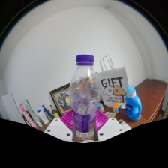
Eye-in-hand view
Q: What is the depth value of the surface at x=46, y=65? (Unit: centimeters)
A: 70.9 centimeters.
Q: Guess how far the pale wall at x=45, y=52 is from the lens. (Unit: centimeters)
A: 68.2 centimeters.
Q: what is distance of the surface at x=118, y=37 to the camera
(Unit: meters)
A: 0.687 meters.
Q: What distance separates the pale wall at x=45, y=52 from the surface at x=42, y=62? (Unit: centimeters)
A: 13.7 centimeters.
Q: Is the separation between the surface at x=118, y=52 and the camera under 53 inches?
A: Yes.
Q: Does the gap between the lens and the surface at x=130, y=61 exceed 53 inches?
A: No.
